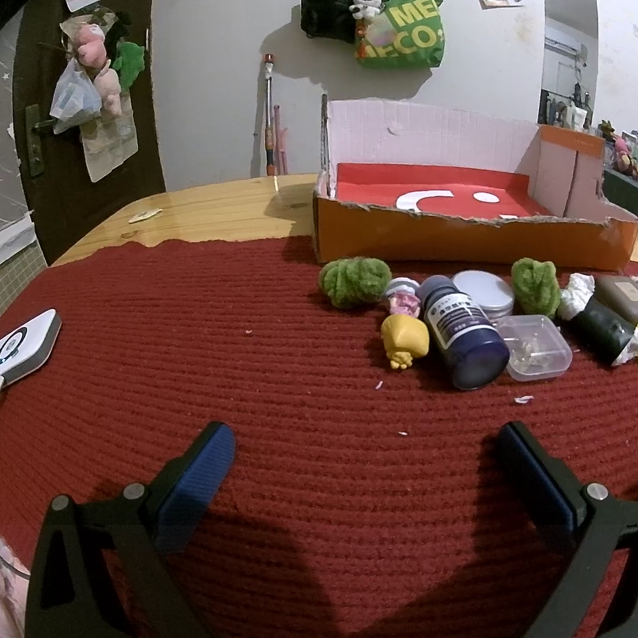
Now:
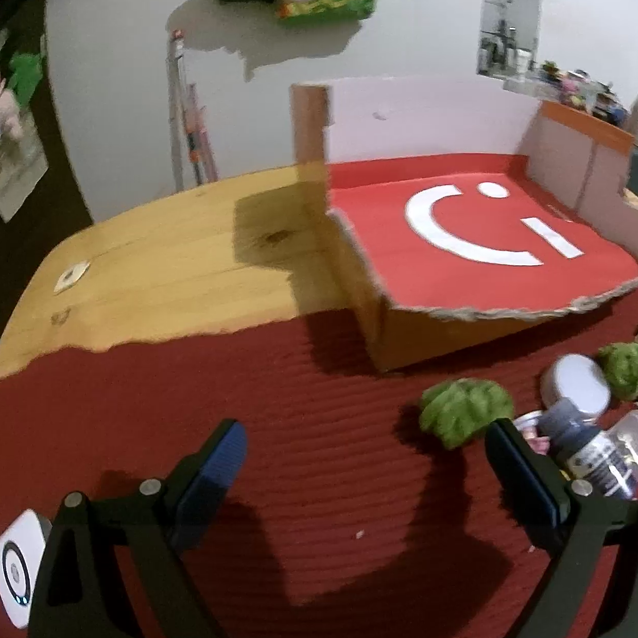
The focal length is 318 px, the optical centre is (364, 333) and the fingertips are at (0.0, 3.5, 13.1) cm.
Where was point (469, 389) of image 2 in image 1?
[352, 261]
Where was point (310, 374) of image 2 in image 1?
[274, 261]
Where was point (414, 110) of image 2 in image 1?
[421, 128]
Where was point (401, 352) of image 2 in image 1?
[333, 243]
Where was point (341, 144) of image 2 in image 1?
[354, 149]
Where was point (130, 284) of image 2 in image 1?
[183, 222]
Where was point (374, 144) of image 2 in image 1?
[385, 153]
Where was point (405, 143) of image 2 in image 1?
[412, 154]
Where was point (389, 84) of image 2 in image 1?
[403, 107]
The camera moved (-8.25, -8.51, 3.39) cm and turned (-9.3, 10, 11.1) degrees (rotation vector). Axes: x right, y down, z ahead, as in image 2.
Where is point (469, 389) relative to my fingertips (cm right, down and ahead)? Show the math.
Same point in image 1: (352, 261)
Lens distortion: small
Without the rotation = (352, 261) rotated by (9.3, -10, -11.1) degrees = (273, 211)
Disparity in x = 273 - 469 = -196 px
Pixels from centre = 273 - 364 = -91 px
Depth = (focal length * move right - pixels from centre * move ahead) / disparity = (318 * (-8.25) - (-91) * 3.39) / (-196) = (-2623.5 - (-308.49)) / (-196) = -2315.01 / (-196) = 11.8 cm
Right of the camera ≈ 4.1 cm
Down from the camera ≈ 2.2 cm
Offset = (right, down, depth) - fingertips = (4.1, 2.2, 11.8) - (0.0, 3.5, 13.1) = (4.1, -1.3, -1.3) cm
Between the fingers? maybe
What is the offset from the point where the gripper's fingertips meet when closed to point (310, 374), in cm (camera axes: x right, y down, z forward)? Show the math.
Same point in image 1: (274, 261)
Lens distortion: small
Without the rotation = (274, 261) rotated by (9.3, -10, -11.1) degrees = (185, 224)
Disparity in y = 224 - 374 = -150 px
Pixels from centre = 224 - 333 = -109 px
Depth = (focal length * move down - pixels from centre * move ahead) / disparity = (318 * (-8.51) - (-109) * 3.39) / (-150) = (-2706.18 - (-369.51)) / (-150) = -2336.67 / (-150) = 15.6 cm
Right of the camera = (x - centre x) * depth / focal length = (310 - 364) * 15.6 / 318 = -2.6 cm
Down from the camera = (y - centre y) * depth / focal length = (374 - 333) * 15.6 / 318 = 2.0 cm
Offset = (right, down, depth) - fingertips = (-2.6, 2.0, 15.6) - (0.0, 3.5, 13.1) = (-2.6, -1.5, 2.5) cm
Between the fingers? no
